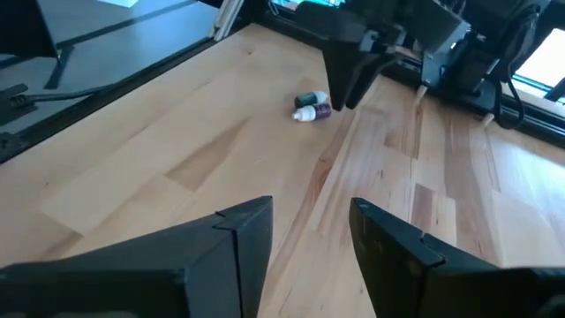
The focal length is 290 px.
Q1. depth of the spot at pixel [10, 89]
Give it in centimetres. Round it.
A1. The spot at pixel [10, 89] sits about 22 centimetres away.

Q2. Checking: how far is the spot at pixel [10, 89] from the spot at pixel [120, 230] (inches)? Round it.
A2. Around 6 inches.

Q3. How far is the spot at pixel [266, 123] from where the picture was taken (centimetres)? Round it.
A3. Depth: 32 centimetres.

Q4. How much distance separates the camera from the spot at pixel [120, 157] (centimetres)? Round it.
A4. Somewhere near 24 centimetres.

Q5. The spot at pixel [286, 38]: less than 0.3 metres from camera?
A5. no

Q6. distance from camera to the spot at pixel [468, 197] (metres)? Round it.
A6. Maybe 0.31 metres.

